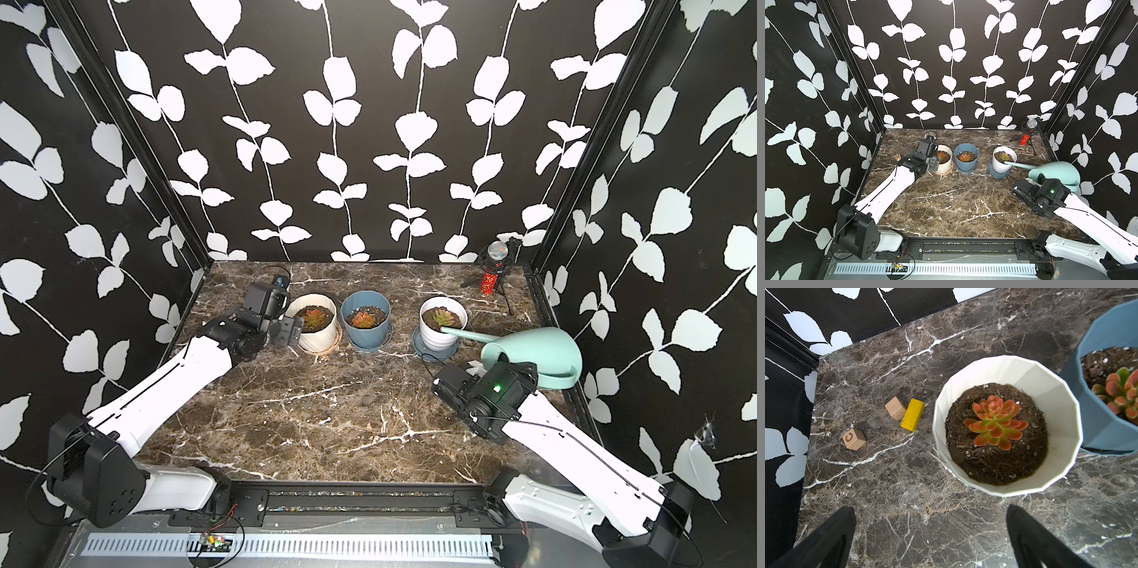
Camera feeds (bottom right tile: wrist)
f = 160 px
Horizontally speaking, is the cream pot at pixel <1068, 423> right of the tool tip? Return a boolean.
true

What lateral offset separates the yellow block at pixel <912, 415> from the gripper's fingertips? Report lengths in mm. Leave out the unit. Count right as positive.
-34

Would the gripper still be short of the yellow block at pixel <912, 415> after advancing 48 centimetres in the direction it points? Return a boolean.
false

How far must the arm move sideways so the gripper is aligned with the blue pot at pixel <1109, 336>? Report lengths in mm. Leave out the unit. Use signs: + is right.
213

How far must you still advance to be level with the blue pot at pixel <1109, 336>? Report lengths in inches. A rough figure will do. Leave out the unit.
6

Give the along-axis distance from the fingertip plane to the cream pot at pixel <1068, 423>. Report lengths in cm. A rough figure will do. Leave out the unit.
7

